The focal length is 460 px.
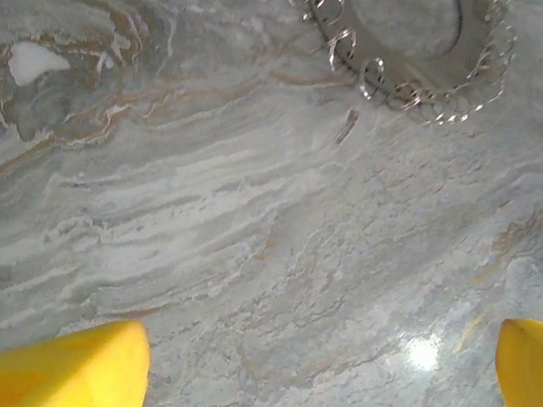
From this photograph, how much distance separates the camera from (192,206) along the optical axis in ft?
0.683

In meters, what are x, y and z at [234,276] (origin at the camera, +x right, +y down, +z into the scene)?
(-0.016, 0.032, 0.209)

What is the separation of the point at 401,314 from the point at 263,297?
75 mm

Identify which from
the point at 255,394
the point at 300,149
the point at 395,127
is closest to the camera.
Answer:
the point at 255,394

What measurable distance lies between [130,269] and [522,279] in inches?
8.71

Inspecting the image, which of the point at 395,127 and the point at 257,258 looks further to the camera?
the point at 395,127

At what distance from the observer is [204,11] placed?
22.6 centimetres

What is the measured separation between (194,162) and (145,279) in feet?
0.181

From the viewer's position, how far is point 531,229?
0.274 m

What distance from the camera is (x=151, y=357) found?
0.632ft

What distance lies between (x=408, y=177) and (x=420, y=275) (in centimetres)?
5.4

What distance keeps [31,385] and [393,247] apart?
0.192 meters

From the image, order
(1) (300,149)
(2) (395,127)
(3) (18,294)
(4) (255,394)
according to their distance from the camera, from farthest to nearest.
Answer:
(2) (395,127) > (1) (300,149) > (4) (255,394) > (3) (18,294)

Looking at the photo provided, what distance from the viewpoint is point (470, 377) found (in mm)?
240

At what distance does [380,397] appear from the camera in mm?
222

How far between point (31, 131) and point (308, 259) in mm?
131

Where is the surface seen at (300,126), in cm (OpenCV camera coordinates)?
(1.5, -4.0, 23.3)

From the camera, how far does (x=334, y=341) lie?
0.219 meters

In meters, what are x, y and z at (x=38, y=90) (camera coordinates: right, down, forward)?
(-0.096, -0.047, 0.195)

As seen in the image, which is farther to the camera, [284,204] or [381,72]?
[381,72]

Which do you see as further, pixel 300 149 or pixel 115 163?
pixel 300 149

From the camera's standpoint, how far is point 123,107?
0.674ft

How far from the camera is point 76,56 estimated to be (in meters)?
0.202
